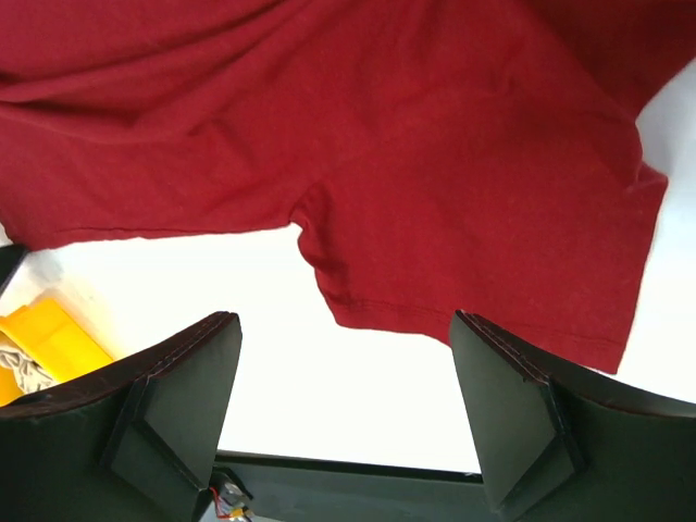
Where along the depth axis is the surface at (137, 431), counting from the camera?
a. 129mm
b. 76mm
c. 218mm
b
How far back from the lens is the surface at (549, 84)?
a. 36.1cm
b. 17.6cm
b
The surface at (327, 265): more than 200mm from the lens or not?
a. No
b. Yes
b
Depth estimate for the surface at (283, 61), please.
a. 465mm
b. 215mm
b
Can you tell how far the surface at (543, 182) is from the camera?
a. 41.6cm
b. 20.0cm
b
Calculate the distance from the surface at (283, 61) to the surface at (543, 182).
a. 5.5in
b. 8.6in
a
